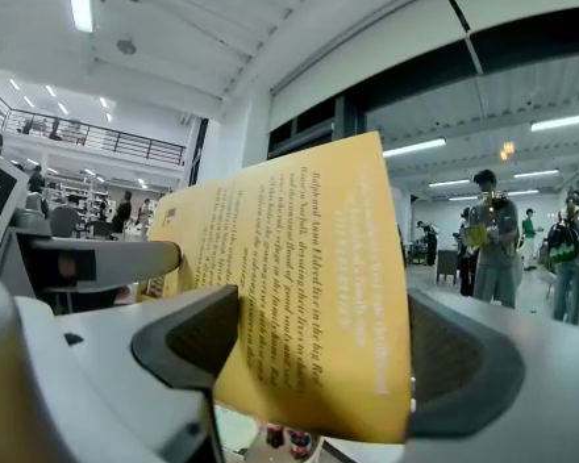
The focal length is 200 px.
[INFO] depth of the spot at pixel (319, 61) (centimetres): 116.5
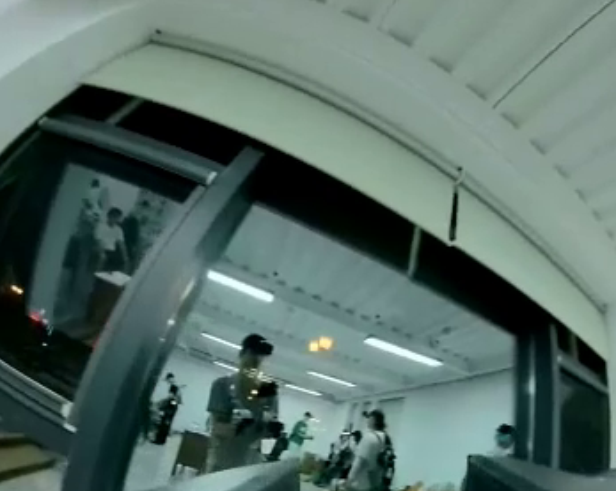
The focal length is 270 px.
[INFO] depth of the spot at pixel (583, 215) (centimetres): 118.9
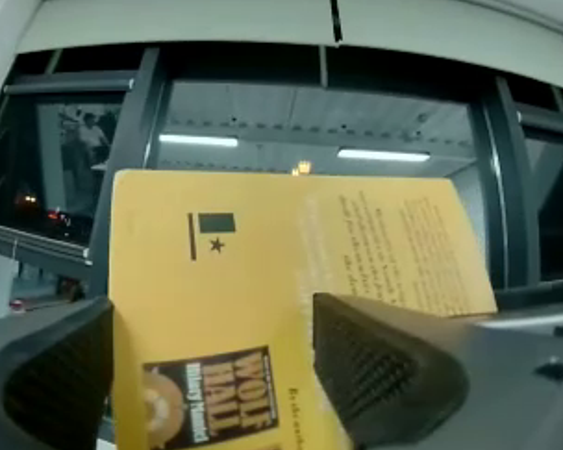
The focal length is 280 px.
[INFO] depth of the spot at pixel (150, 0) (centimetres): 96.5
